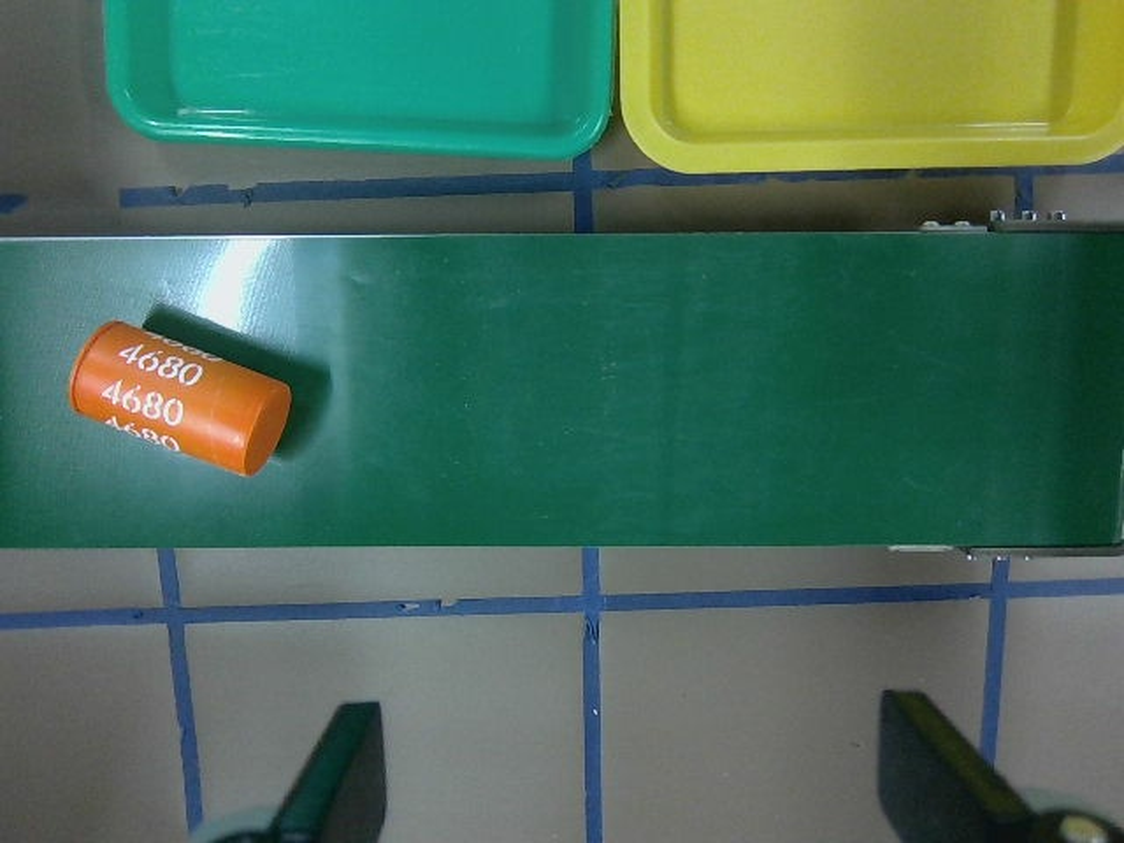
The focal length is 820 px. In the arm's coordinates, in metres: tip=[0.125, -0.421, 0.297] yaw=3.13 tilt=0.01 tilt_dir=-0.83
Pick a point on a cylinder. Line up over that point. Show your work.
Cylinder: at (146, 385)
Spot straight below the gripper: (594, 491)
Offset right in the picture ~ -0.199 m
Offset up in the picture ~ 0.057 m
Picture right, in the arm's axes = (cos(yaw), sin(yaw)) = (cos(3.13), sin(3.13)) = (-1.000, 0.012)
Picture up, in the arm's axes = (-sin(yaw), cos(yaw)) = (-0.012, -1.000)
Move = offset right * picture right + offset up * picture up = -0.199 * (-1.000, 0.012) + 0.057 * (-0.012, -1.000) = (0.198, -0.059) m
Target = tip + move = (0.125, -0.421) + (0.198, -0.059) = (0.323, -0.480) m
Distance to move = sqrt(0.198**2 + (-0.059)**2) = 0.207 m
Lined up before moving (within 0.02 m)? 0.207 >= 0.02, so no
